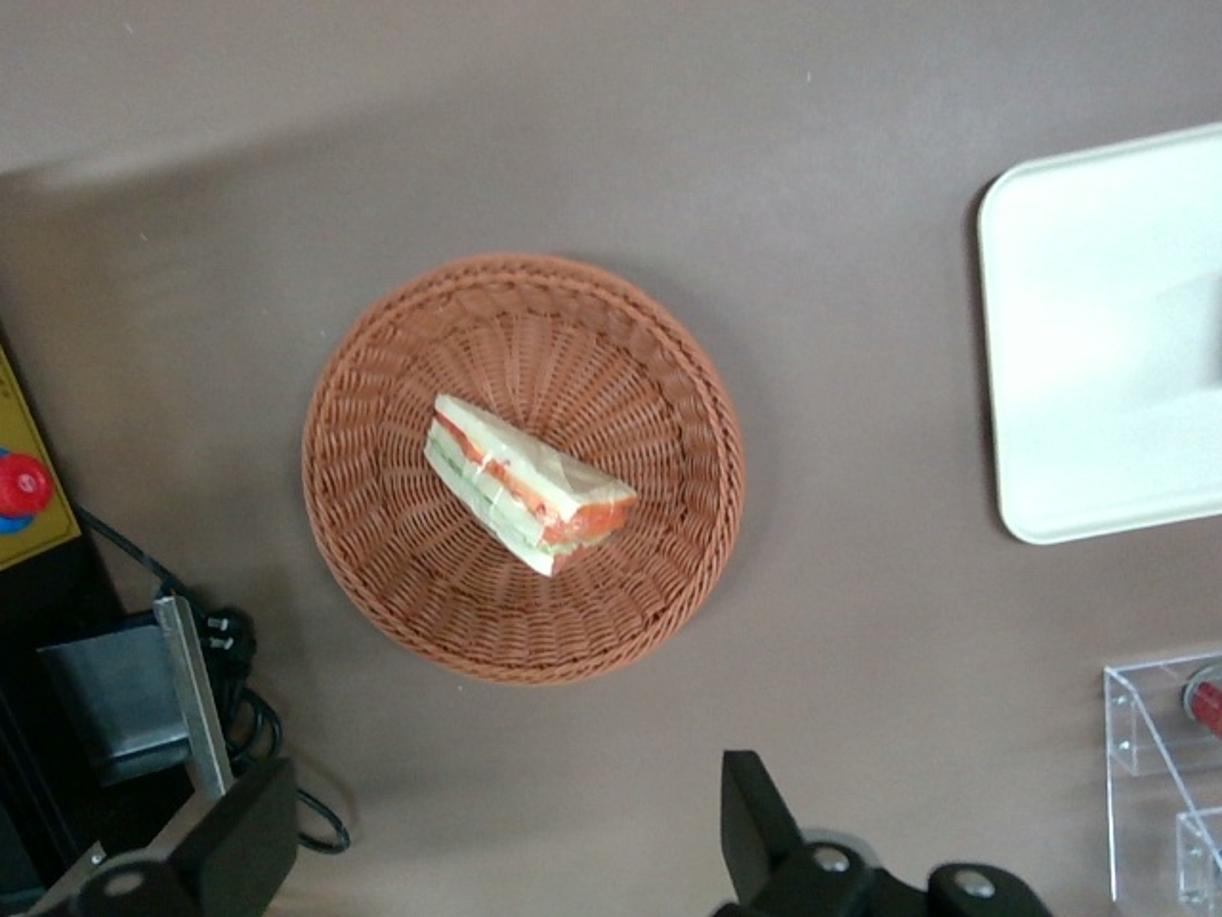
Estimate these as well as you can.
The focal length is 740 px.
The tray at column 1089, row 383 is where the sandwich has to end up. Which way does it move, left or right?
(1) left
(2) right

(2) right

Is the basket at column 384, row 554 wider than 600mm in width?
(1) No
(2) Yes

(1) No

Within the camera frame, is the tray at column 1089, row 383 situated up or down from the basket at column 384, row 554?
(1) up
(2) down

(1) up

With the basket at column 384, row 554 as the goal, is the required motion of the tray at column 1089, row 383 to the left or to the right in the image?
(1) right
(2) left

(2) left

